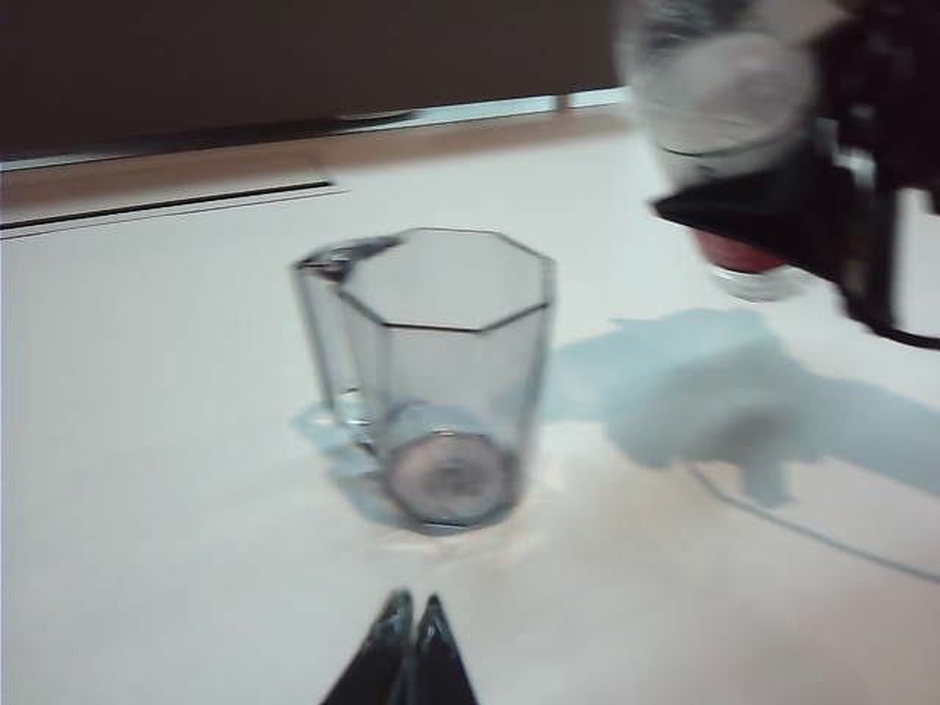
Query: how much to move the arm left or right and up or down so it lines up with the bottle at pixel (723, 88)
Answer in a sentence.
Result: That's 9.1 cm right and 4.7 cm up.
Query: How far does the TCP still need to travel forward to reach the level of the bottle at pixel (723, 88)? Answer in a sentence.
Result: That'd be 18.4 cm.
